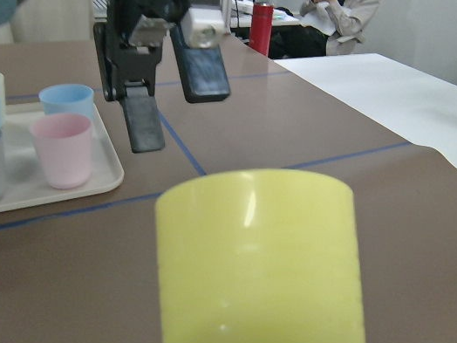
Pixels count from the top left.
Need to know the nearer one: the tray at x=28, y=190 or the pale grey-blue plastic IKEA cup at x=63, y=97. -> tray
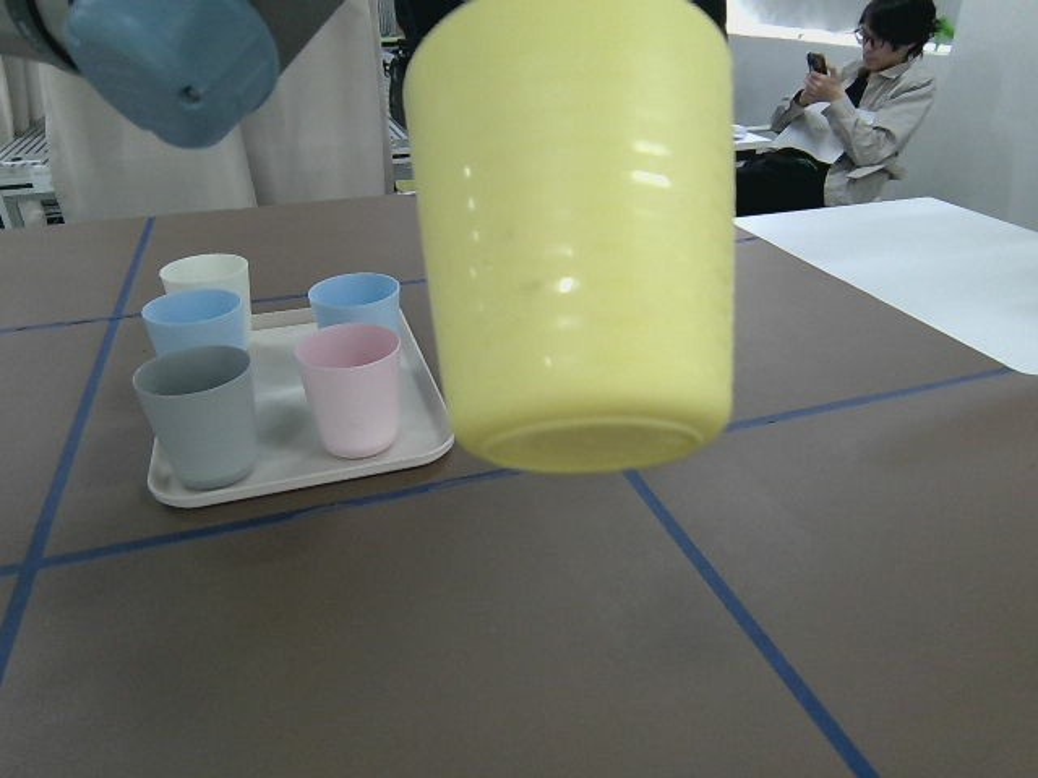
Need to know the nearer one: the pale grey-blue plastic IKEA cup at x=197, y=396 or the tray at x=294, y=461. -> pale grey-blue plastic IKEA cup
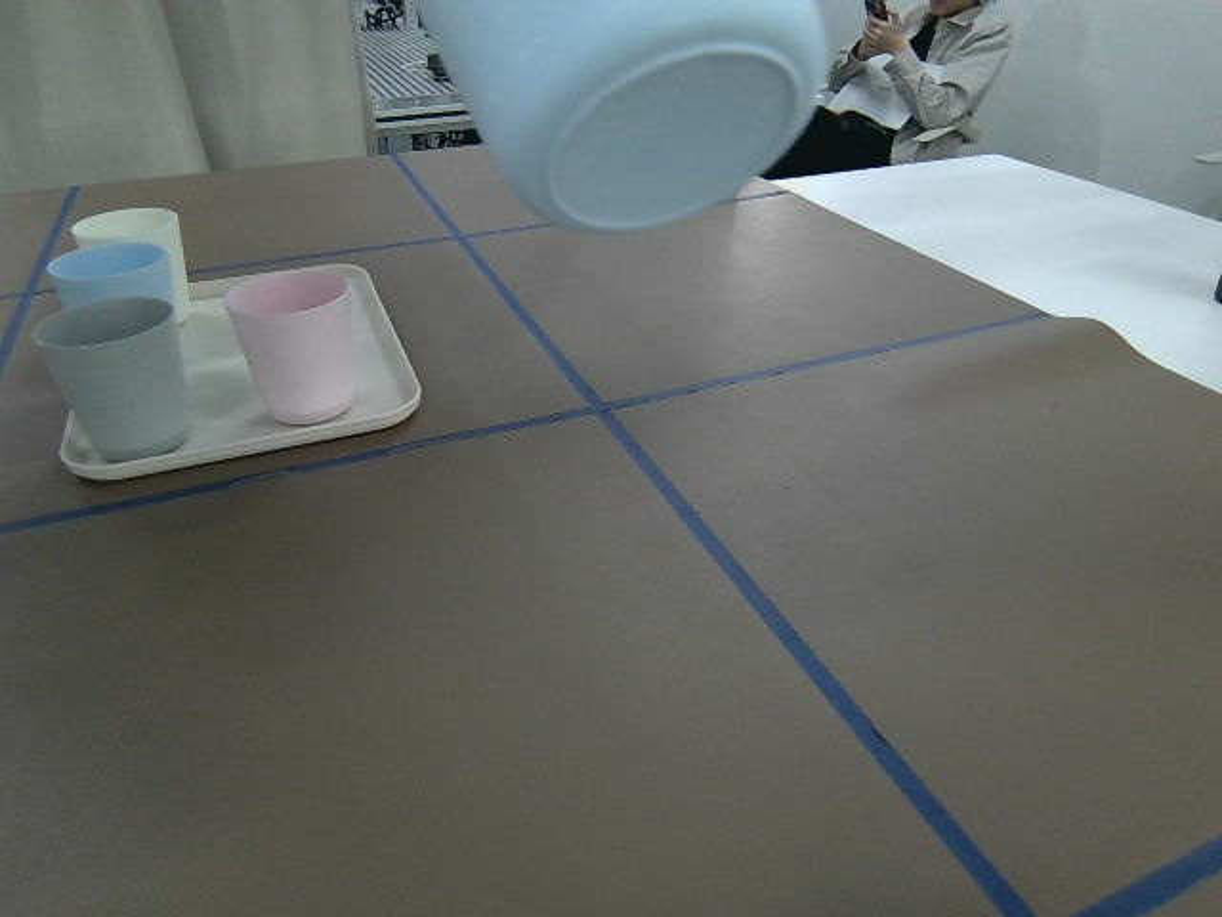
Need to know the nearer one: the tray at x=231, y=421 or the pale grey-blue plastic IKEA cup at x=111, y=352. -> pale grey-blue plastic IKEA cup
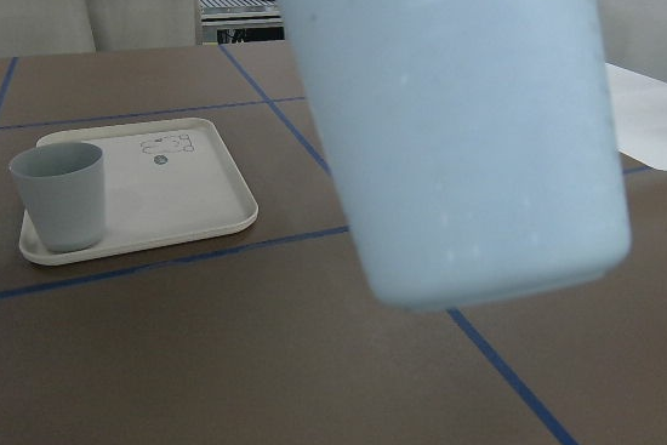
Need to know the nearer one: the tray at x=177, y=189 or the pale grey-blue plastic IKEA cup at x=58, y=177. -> pale grey-blue plastic IKEA cup
